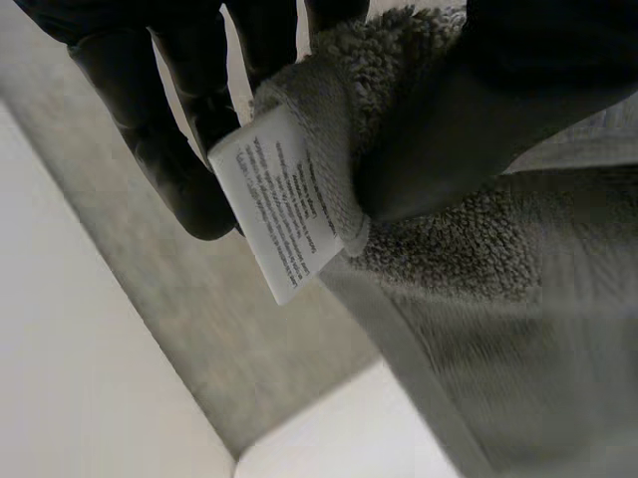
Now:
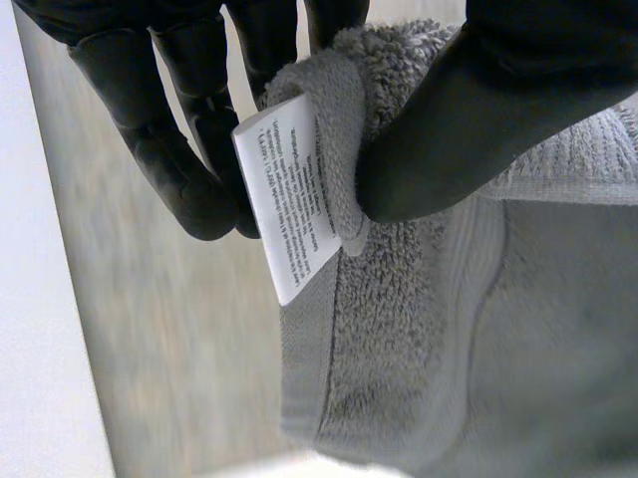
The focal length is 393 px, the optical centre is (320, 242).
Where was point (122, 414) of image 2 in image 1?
[208, 395]
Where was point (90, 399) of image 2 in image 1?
[183, 390]
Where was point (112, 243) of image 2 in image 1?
[156, 276]
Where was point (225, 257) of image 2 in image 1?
[242, 258]
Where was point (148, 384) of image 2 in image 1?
[219, 368]
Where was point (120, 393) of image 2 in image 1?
[201, 381]
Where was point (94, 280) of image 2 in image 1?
[153, 307]
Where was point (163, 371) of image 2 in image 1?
[227, 355]
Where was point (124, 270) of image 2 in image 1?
[172, 292]
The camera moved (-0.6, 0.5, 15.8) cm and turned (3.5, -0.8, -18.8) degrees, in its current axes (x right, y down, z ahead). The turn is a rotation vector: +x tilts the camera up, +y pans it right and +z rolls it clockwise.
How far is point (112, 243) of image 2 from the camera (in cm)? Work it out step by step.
Match in image 1: (156, 276)
Lens distortion: small
Corrected for the turn = (156, 276) rotated by (-3.5, 0.8, 18.8) degrees = (156, 246)
Parallax in x = 156 - 112 = 44 px
Pixels from centre = 156 - 320 = -164 px
Depth = (focal length * move right - pixels from centre * move ahead) / parallax = (393 * (-0.6) - (-164) * 15.8) / 44 = (-235.8 - (-2591.2)) / 44 = 2355.4 / 44 = 53.5 cm
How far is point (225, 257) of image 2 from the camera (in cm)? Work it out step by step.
Match in image 1: (242, 258)
Lens distortion: small
Corrected for the turn = (242, 258) rotated by (-3.5, 0.8, 18.8) degrees = (243, 256)
Parallax in x = 243 - 225 = 18 px
Pixels from centre = 243 - 320 = -77 px
Depth = (focal length * move right - pixels from centre * move ahead) / parallax = (393 * (-0.6) - (-77) * 15.8) / 18 = (-235.8 - (-1216.6)) / 18 = 980.8 / 18 = 54.5 cm
